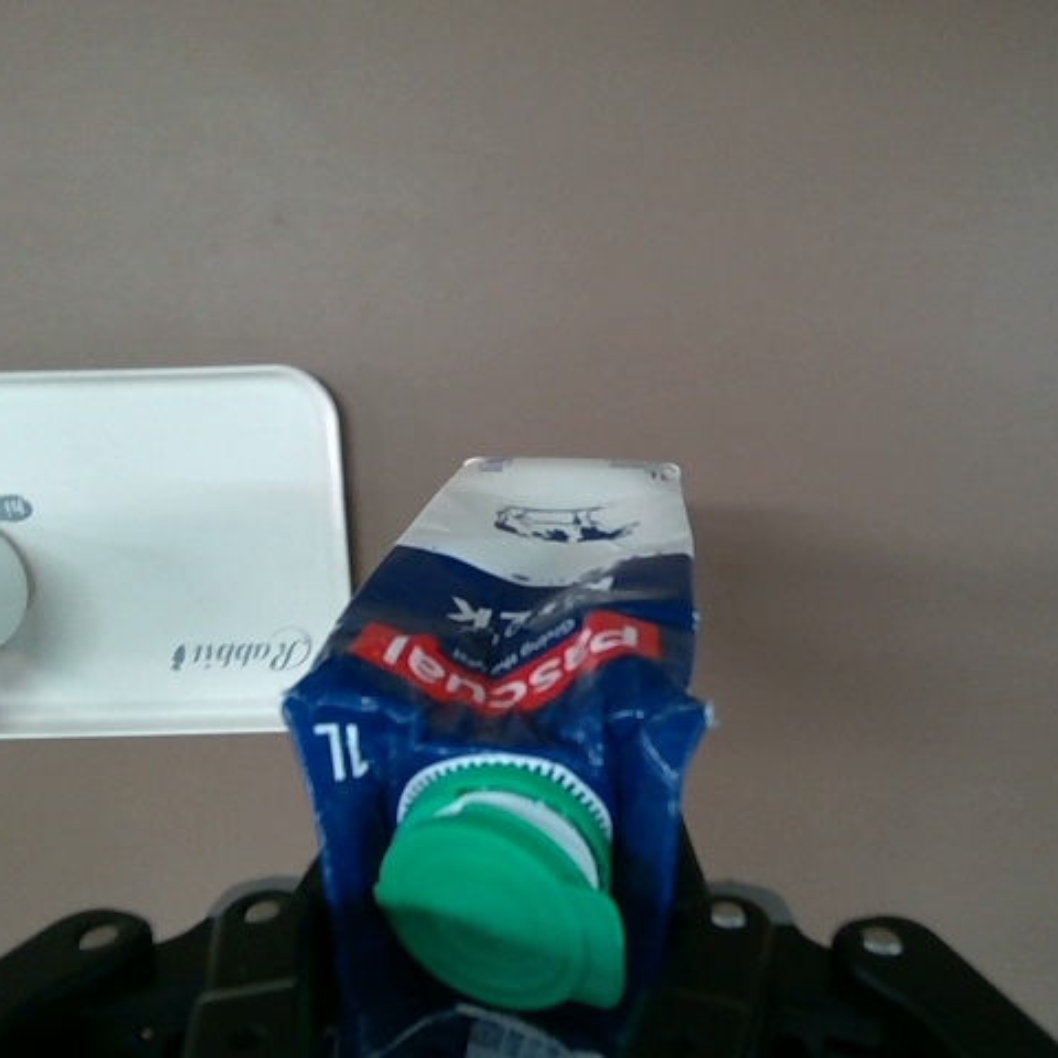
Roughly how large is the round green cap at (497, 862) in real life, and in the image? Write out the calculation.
True size ≈ 3.4 cm
Opposite edges: (494, 757), (502, 1006)
Size in pixels = √((502 - 494)² + (1006 - 757)²) = 249 px
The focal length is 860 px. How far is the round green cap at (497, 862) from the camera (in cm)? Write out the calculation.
Depth = focal length · true size / size in pixels = 860 · 3.4 / 249 = 11.7 cm
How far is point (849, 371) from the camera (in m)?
0.50
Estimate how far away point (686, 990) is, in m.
0.10
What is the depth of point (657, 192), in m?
0.48
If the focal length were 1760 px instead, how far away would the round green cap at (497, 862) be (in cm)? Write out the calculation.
Depth = focal length · true size / size in pixels = 1760 · 3.4 / 249 = 24.0 cm
